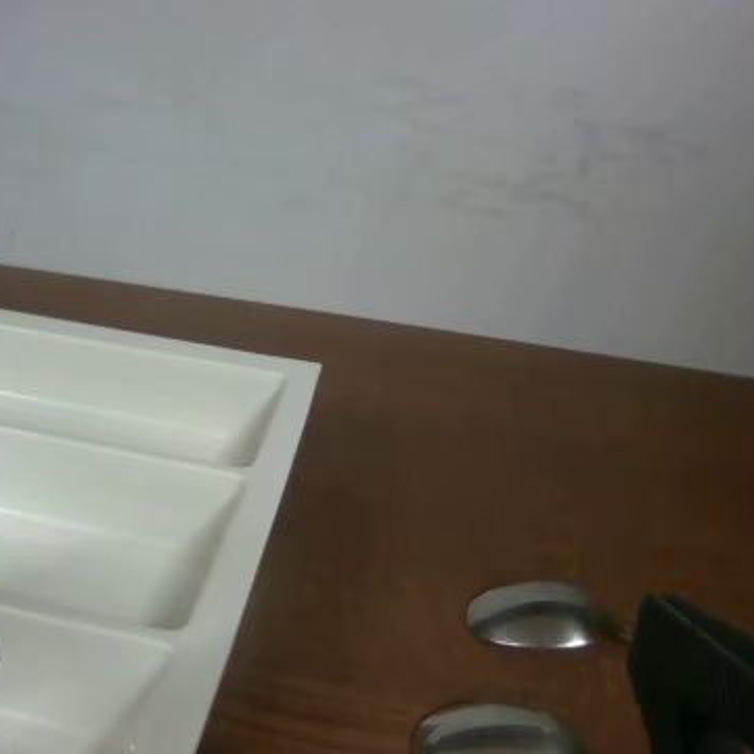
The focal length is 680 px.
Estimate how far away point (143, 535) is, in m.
0.347
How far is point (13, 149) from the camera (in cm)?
60.8
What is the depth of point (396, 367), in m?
0.543
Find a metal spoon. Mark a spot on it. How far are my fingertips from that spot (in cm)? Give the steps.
Where the fingertips would meet: at (298, 624), depth ≈ 9.5 cm
Metal spoon: at (541, 614), depth ≈ 32.8 cm
Forward = object depth - fingertip depth = 32.8 - 9.5 = 23.3 cm
Right of the fingertips ≈ 11.7 cm
Down from the fingertips ≈ 8.2 cm
Distance = √(forward² + right² + down²) = √(23.3² + 11.7² + 8.2²) = 27.3 cm
